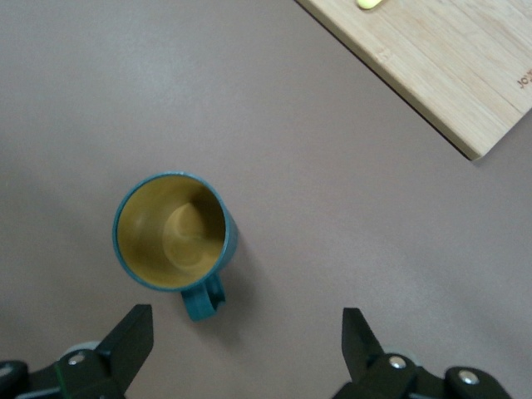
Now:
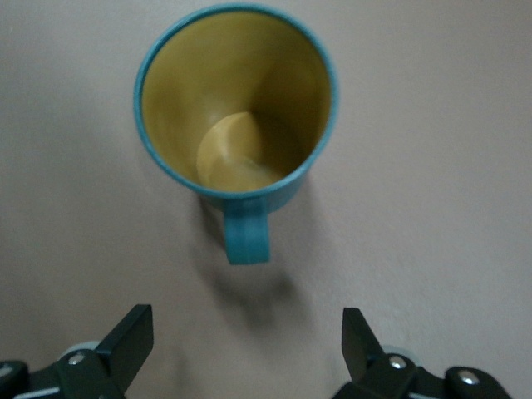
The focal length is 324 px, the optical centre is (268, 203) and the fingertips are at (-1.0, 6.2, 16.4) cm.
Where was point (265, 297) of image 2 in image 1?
[233, 328]
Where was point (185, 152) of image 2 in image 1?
[154, 254]
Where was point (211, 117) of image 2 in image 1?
[166, 212]
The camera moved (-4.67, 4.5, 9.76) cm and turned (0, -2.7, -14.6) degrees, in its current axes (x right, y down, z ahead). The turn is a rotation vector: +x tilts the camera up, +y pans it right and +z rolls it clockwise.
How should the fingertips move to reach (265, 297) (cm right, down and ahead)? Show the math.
Same point in image 1: (233, 328)
Lens distortion: small
Without the rotation = (233, 328) rotated by (0, 2.7, 14.6) degrees = (218, 316)
Parallax in x = 218 - 265 = -47 px
Pixels from centre = 218 - 268 = -50 px
Depth = (focal length * move right - pixels from centre * move ahead) / parallax = (324 * (-4.67) - (-50) * 9.76) / (-47) = (-1513.08 - (-488)) / (-47) = -1025.08 / (-47) = 21.8 cm
Right of the camera = (x - centre x) * depth / focal length = (265 - 268) * 21.8 / 324 = -0.2 cm
Down from the camera = (y - centre y) * depth / focal length = (297 - 203) * 21.8 / 324 = 6.3 cm
From the fingertips = (right, down, depth) - fingertips = (-0.2, 6.3, 21.8) - (-1.0, 6.2, 16.4) = (0.8, 0.1, 5.4) cm
Would the fingertips close on that exact spot? no
